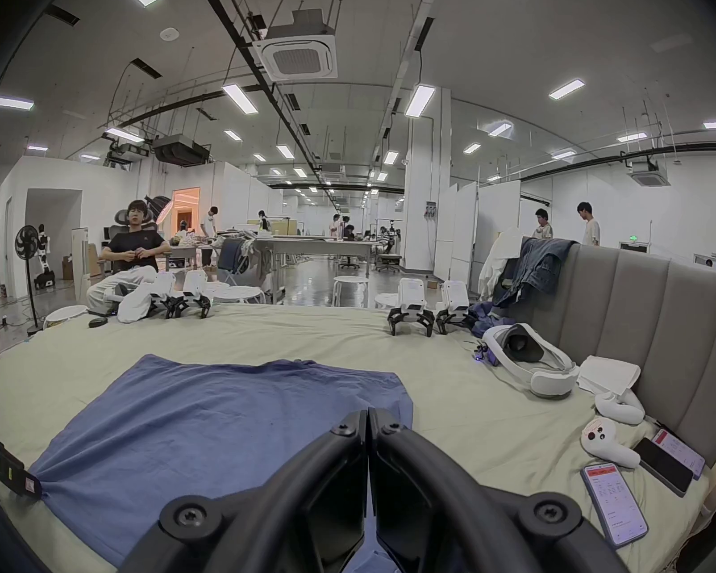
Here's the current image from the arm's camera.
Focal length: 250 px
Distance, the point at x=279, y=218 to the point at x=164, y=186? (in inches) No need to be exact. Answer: Straight line: 153 inches.
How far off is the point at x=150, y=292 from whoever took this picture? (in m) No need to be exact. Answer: Looks like 0.82 meters.
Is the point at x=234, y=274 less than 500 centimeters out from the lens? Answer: yes
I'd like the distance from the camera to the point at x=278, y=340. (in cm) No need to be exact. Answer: I'd estimate 72 centimeters.
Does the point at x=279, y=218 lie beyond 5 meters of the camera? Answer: yes
